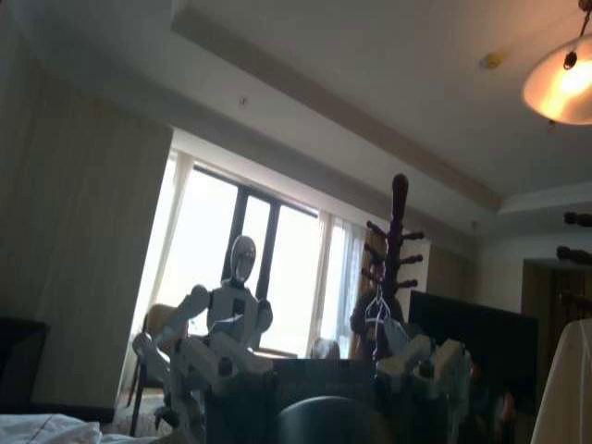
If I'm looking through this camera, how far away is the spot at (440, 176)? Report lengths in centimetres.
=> It's 347.7cm away.
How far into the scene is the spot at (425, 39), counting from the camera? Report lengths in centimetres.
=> Depth: 205.8cm.
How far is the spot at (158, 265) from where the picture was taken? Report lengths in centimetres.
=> About 394.6cm.
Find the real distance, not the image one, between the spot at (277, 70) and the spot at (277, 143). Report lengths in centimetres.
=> Roughly 107.7cm.
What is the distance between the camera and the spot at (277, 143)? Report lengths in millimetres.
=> 3666mm from the camera.
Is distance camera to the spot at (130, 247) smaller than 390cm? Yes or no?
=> yes
